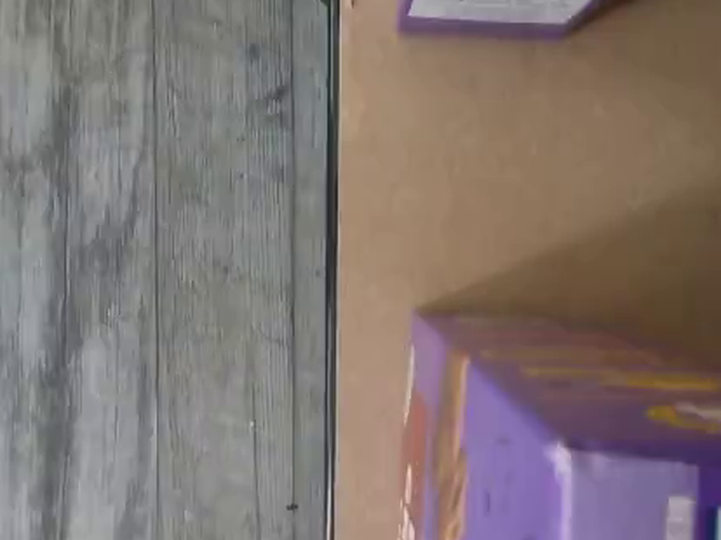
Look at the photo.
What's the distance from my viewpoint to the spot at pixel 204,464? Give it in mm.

Estimated at 367 millimetres.

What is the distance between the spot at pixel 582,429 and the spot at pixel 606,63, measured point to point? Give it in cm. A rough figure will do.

It's about 21 centimetres.

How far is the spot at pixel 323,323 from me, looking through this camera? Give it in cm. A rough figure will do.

Roughly 37 centimetres.

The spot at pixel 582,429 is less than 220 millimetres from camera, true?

Yes

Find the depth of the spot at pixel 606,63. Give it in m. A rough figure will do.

Its depth is about 0.30 metres.

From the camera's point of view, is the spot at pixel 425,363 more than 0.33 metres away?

No

